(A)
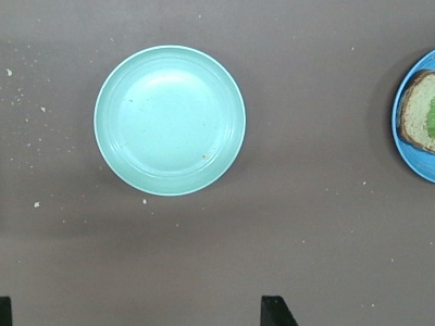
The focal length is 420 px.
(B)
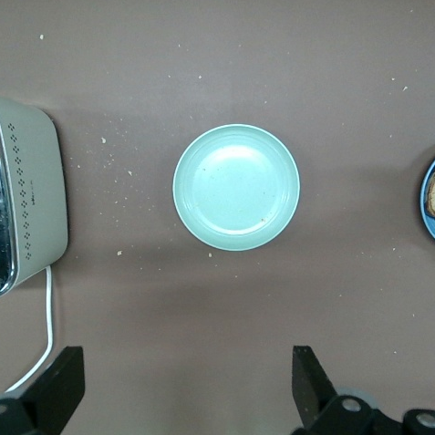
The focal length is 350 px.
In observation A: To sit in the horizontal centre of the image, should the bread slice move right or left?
left
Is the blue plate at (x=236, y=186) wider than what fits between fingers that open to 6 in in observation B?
yep
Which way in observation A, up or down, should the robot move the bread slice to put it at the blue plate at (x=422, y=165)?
down
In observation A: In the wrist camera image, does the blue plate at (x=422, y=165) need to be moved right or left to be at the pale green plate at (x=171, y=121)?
left
